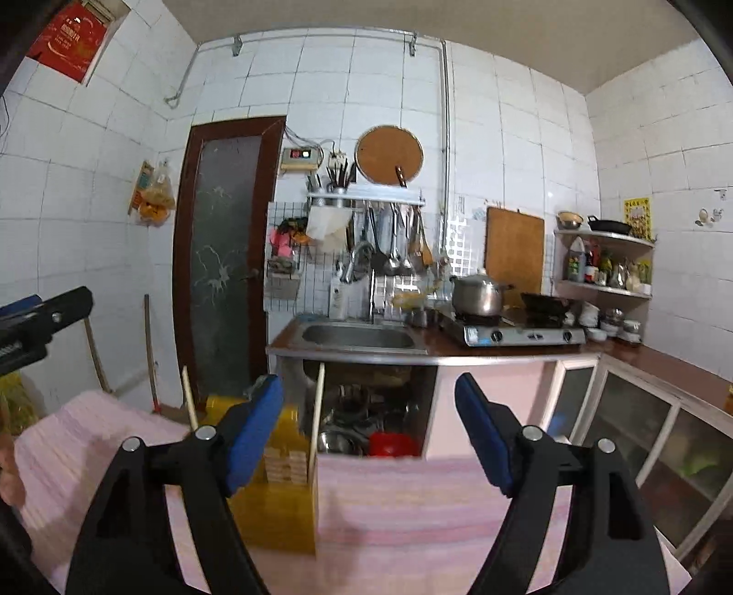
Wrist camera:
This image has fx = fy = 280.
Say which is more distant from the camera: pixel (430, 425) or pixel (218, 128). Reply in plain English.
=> It would be pixel (218, 128).
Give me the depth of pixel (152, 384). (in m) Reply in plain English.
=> 1.42 meters from the camera.
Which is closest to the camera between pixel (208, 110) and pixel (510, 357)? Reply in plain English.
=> The closer one is pixel (510, 357).
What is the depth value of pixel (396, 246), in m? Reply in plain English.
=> Somewhere near 1.40 meters.
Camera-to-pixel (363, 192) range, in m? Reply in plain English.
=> Roughly 1.38 meters.
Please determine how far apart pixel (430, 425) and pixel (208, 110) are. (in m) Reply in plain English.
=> About 2.14 meters apart.
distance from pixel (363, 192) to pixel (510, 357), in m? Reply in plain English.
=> About 1.04 meters, straight-line.
